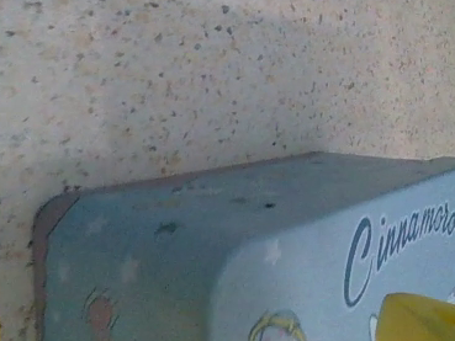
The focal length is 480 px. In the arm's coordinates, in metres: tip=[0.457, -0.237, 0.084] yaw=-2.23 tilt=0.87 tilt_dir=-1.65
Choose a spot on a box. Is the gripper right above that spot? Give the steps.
Box: pixel (210, 300)
Where the gripper would land: (173, 311)
Gap right in the image ≈ 0.002 m
Gap up in the image ≈ 0.004 m
Image right, in the arm's axes = (cos(yaw), sin(yaw)) = (cos(-2.23), sin(-2.23)) = (-0.612, -0.790)
Image up, in the arm's axes = (-sin(yaw), cos(yaw)) = (0.790, -0.612)
Move = gap right * image right + gap up * image up = 0.002 * (-0.612, -0.790) + 0.004 * (0.790, -0.612) = (0.002, -0.004) m
Goal = tip + move = (0.457, -0.237) + (0.002, -0.004) = (0.459, -0.241) m
Distance to move = sqrt(0.002^2 + (-0.004)^2) = 0.004 m
Lined up (within 0.02 m)? 0.004 < 0.02, so yes
